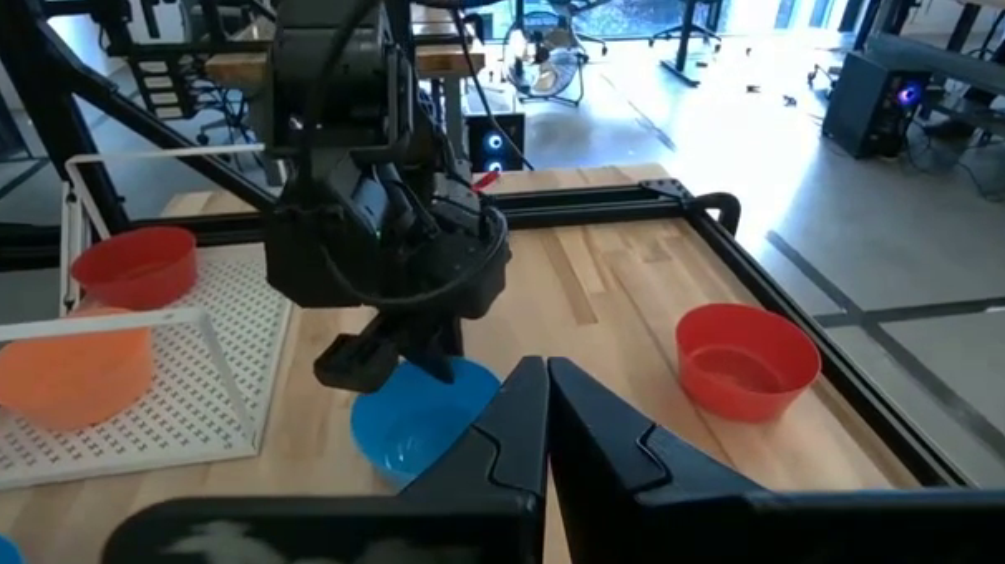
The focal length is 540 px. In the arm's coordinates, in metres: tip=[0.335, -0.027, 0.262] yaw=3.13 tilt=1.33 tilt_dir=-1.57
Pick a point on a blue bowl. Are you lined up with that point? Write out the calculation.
Blue bowl: at (412, 418)
Going straight down, the gripper lands: below the image
Offset right in the image ≈ -0.100 m
Offset up in the image ≈ 0.227 m
Image right, in the arm's axes = (cos(yaw), sin(yaw)) = (cos(3.13), sin(3.13)) = (-1.000, 0.012)
Image up, in the arm's axes = (-sin(yaw), cos(yaw)) = (-0.012, -1.000)
Move = offset right × image right + offset up × image up = -0.100 × (-1.000, 0.012) + 0.227 × (-0.012, -1.000) = (0.097, -0.228) m
New position = tip + move = (0.335, -0.027) + (0.097, -0.228) = (0.432, -0.255) m
Length of the move = √(0.097² + (-0.228)²) = 0.248 m
Lined up (within 0.02 m)? 0.248 ≥ 0.02, so no
